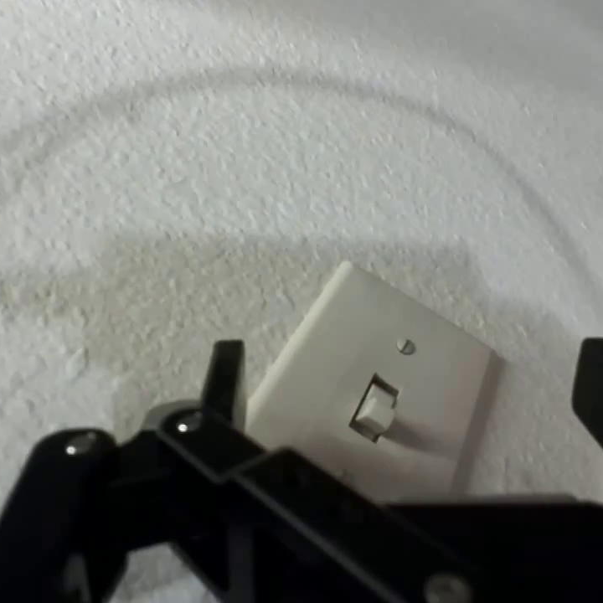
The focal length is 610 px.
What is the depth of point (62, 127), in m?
0.237
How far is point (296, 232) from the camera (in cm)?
24.6
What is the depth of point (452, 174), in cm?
31.8
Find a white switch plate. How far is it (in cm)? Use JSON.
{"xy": [342, 348], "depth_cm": 21.0}
